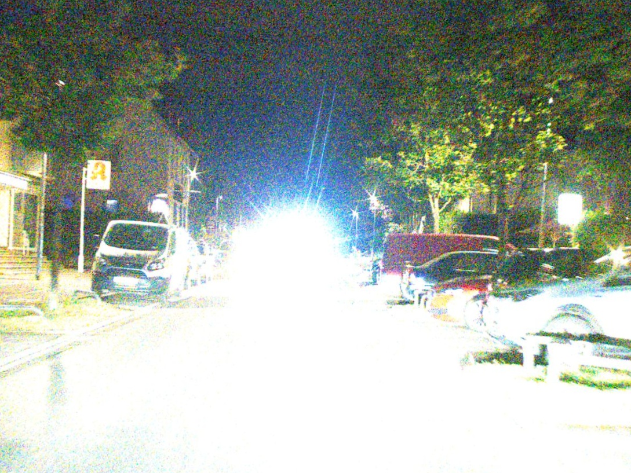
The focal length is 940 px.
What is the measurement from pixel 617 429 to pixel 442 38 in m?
13.5

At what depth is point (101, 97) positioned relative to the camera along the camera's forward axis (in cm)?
1760

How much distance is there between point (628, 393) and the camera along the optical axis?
334 inches

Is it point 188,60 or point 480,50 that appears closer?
point 188,60

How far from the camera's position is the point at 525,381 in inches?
367

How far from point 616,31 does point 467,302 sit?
9.38 metres

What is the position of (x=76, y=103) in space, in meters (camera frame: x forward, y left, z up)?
(17.96, 4.54, 2.42)

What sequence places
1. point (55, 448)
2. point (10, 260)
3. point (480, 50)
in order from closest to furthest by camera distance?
point (55, 448)
point (480, 50)
point (10, 260)

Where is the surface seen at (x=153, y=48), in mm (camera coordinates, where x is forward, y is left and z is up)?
(16545, 2840, 3140)

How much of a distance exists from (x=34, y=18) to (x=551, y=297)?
406 inches

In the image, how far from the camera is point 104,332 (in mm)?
15590

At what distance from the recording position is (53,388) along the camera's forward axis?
9.61m

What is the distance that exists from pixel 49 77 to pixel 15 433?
11078mm

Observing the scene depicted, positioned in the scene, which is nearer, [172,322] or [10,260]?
[172,322]

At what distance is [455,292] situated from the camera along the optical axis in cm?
1730

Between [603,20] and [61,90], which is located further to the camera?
[61,90]

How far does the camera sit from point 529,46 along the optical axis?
1789cm

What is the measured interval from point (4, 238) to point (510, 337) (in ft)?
95.5

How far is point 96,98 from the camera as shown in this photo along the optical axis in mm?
17386

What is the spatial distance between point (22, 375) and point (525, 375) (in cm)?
556

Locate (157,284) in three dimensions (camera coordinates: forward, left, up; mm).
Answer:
(23409, 3936, -1145)

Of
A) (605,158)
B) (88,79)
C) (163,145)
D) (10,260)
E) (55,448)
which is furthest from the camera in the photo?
(163,145)

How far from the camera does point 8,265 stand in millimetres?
32859
